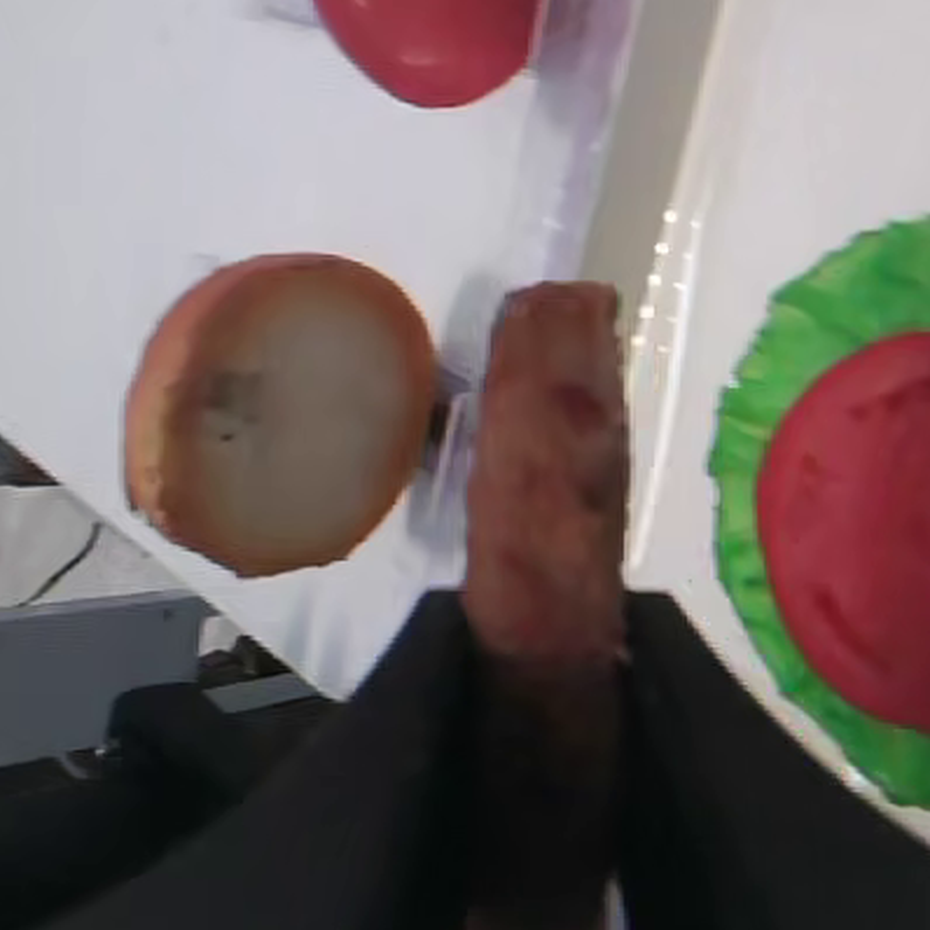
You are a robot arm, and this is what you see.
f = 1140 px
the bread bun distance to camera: 30 cm
